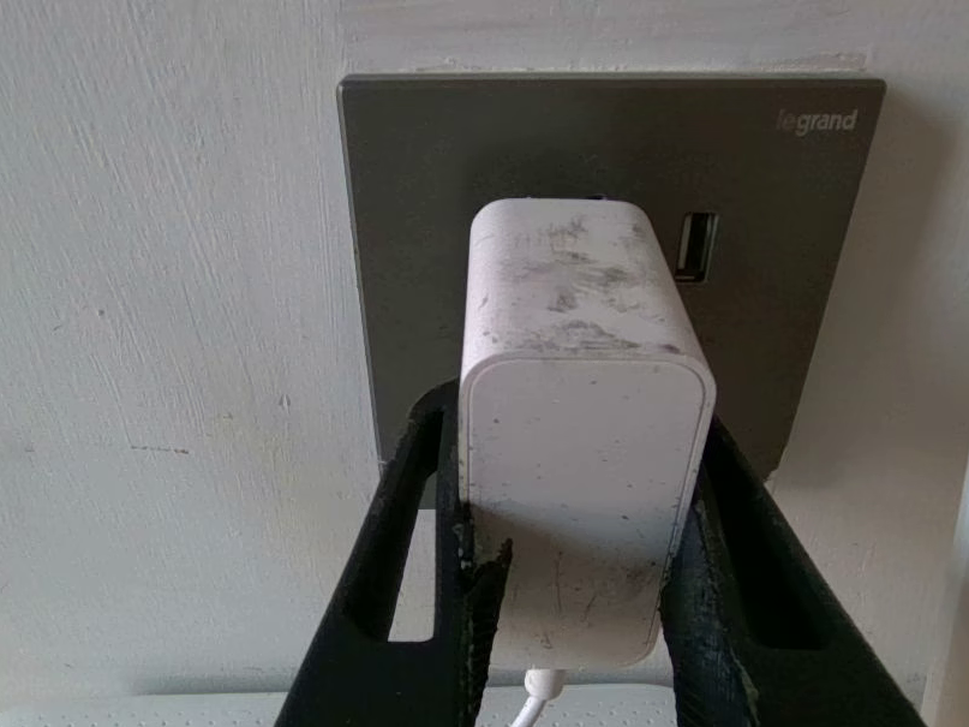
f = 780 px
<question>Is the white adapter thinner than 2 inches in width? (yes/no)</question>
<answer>yes</answer>
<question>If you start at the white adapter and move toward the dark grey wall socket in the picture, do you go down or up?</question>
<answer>up</answer>
